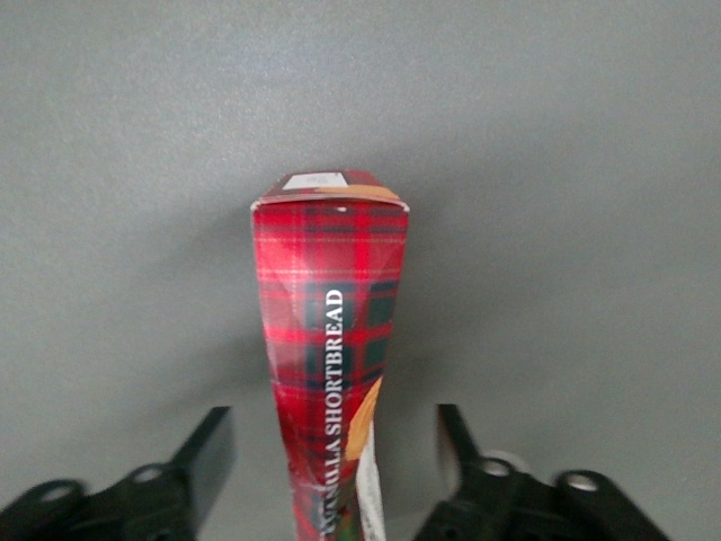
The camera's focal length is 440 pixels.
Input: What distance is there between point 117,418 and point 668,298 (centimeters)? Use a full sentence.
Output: The vector from point 117,418 to point 668,298 has a length of 31.4 cm.
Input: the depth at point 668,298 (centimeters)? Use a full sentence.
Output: Relative to the camera, point 668,298 sits at a depth of 25.4 cm.
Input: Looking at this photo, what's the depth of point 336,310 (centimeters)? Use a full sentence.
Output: The camera is separated from point 336,310 by 11.5 cm.
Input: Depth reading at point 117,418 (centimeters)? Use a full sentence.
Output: The depth of point 117,418 is 22.6 cm.
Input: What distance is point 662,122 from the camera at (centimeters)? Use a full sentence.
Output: The z-distance from the camera to point 662,122 is 22.5 cm.
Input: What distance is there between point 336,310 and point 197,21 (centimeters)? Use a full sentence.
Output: A straight line from point 336,310 to point 197,21 would be 14.8 cm long.
